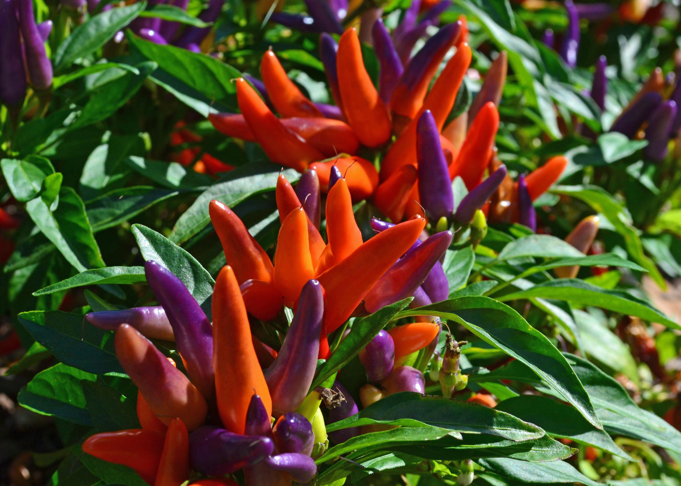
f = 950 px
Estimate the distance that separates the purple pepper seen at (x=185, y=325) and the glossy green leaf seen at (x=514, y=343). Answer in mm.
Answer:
105 mm
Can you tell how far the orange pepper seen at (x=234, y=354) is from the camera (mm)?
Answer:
269 mm
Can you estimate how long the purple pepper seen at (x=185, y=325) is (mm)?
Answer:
43 mm
